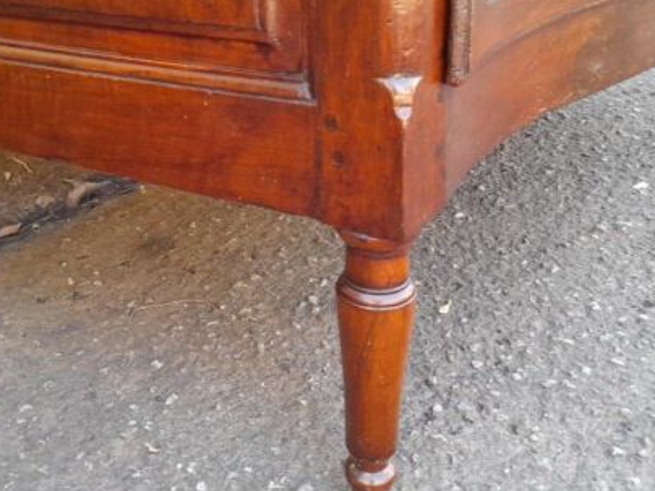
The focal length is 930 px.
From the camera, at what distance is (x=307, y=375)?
1.18m

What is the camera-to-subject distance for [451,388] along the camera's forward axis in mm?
1151

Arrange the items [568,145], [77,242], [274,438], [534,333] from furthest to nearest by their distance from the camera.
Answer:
[568,145]
[77,242]
[534,333]
[274,438]

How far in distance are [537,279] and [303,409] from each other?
0.47 metres

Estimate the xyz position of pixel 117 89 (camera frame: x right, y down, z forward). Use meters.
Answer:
(-0.19, -0.14, 0.85)

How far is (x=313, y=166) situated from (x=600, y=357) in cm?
61

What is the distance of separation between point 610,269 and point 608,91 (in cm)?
88

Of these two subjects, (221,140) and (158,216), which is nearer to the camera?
(221,140)

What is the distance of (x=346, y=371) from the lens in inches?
34.2

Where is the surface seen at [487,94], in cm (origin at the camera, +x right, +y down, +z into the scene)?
(15, -14, 85)

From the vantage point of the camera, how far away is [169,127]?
84 centimetres

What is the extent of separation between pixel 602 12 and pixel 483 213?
60cm

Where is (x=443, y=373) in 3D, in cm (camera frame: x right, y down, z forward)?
(14, 16, 118)

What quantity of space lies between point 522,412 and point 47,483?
0.55m

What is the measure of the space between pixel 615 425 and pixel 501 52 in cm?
48

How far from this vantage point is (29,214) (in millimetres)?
1650

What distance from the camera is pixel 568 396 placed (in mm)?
1137

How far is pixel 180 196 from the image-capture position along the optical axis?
5.52 feet

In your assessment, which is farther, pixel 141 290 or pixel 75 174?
pixel 75 174

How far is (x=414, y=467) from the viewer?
1024 mm

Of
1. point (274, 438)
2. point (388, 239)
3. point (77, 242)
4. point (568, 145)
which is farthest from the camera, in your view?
point (568, 145)

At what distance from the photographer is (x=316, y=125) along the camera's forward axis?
29.5 inches

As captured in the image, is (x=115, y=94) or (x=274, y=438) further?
(x=274, y=438)
